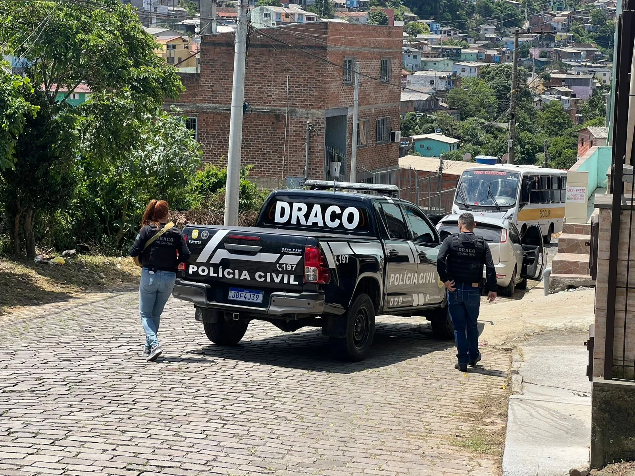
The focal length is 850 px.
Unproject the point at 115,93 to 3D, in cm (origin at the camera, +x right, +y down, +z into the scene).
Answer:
(-424, -305, 1778)

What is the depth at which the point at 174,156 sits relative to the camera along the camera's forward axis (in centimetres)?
2216

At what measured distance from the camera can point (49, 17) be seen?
16.6m

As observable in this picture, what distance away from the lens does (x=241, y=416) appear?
23.9 feet

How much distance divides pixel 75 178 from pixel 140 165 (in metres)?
4.05

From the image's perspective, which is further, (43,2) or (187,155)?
(187,155)

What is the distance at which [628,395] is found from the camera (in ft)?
19.1

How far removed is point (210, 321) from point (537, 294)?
35.8ft

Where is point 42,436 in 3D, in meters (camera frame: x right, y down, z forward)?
(-2.11, 1.52, 6.48)

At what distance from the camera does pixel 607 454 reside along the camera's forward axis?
5.86 meters

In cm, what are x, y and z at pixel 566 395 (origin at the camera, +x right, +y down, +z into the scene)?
(245, 155, 834)

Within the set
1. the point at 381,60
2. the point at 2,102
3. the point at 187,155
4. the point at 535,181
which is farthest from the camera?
the point at 381,60

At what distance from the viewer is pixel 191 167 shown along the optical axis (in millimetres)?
22750

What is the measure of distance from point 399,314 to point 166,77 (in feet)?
32.6

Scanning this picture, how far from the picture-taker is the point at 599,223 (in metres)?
6.06

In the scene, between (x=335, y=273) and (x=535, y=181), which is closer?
(x=335, y=273)

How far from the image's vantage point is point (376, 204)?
34.6ft

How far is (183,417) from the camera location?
7105 mm

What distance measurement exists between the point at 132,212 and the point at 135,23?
566 cm

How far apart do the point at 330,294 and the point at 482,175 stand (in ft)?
66.1

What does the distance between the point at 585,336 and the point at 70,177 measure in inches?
436

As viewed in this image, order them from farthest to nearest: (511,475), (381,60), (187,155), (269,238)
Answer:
(381,60), (187,155), (269,238), (511,475)

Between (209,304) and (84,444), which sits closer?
(84,444)
